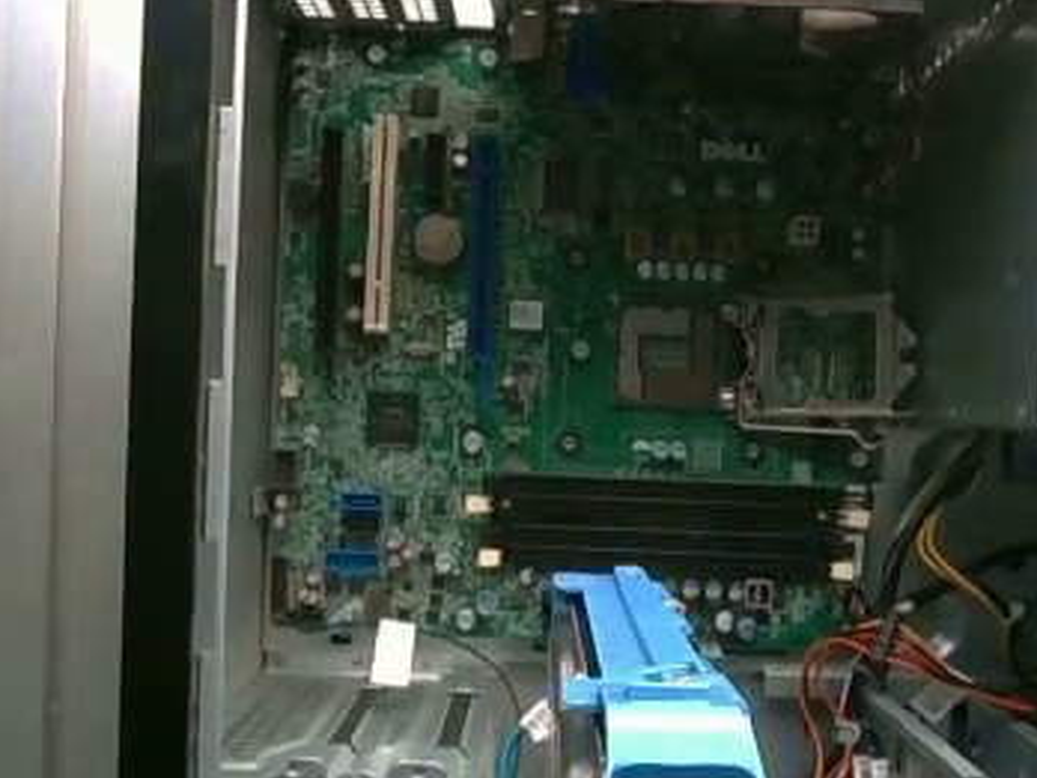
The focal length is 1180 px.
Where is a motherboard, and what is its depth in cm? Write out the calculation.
Position in the image: (588, 332)
Edges: (281, 321), (897, 351)
Size in pixels = sqrt((897 - 281)^2 + (351 - 321)^2) = 617 px
Actual size: about 24.4 cm
Distance from the camera = focal length * actual size / size in pixels = 1180 * 24.4 / 617 = 46.7 cm
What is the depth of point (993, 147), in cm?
38.5
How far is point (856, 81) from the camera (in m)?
0.47
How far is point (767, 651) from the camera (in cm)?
49.2
